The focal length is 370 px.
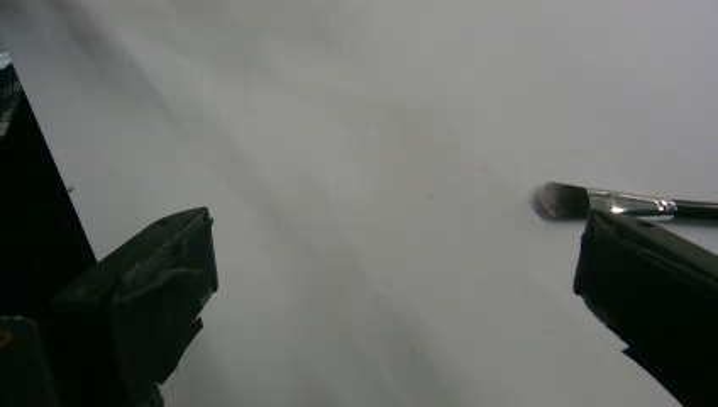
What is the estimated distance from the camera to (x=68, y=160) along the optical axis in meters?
0.193

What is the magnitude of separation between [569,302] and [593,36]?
7.81 inches

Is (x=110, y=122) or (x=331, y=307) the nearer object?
(x=331, y=307)

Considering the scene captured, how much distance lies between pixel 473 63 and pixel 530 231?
0.388 ft

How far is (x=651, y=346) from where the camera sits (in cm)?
7.0

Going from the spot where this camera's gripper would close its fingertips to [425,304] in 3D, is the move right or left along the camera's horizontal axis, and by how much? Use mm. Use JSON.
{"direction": "right", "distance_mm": 23}

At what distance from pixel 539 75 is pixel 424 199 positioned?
0.413 ft

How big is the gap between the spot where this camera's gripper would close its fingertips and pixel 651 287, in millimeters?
64

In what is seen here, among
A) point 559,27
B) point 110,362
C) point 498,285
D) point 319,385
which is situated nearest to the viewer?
point 110,362

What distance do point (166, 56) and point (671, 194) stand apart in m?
0.311

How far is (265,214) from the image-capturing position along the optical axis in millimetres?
188

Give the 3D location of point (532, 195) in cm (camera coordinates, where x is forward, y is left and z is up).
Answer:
(20.2, -9.6, 0.4)

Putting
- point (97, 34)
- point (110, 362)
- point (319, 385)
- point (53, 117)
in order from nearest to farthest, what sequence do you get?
1. point (110, 362)
2. point (319, 385)
3. point (53, 117)
4. point (97, 34)

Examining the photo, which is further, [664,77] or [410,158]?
[664,77]

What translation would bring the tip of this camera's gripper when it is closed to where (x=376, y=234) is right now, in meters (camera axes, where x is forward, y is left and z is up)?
(0.075, -0.001, -0.010)

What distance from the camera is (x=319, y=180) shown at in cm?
19.8

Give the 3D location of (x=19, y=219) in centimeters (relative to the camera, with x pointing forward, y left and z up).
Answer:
(23.3, 21.6, -1.1)

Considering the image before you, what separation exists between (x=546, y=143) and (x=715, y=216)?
9.3cm

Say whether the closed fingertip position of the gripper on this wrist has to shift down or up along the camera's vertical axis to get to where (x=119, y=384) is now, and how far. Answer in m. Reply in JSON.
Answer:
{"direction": "down", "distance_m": 0.023}

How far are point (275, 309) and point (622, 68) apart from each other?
0.273 m

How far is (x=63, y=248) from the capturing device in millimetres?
233

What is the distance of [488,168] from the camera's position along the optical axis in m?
0.208

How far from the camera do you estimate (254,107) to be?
215 mm

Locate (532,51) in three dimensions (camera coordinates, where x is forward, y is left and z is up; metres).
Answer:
(0.251, -0.119, 0.104)

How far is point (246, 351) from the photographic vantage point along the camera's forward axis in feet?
0.526

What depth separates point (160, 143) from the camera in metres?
0.201

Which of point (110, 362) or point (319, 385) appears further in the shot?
point (319, 385)
